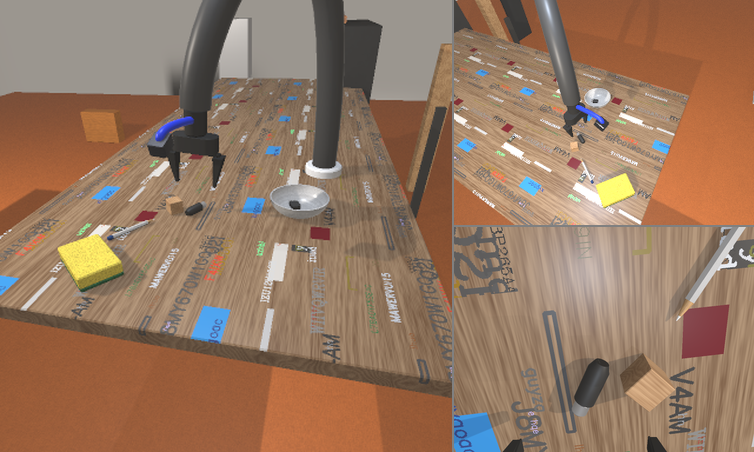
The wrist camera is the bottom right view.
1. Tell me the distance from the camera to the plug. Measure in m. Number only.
0.181
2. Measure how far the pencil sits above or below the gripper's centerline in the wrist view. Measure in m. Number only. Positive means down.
-0.093
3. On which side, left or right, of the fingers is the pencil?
right
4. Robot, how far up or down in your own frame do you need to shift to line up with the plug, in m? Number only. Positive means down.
-0.006
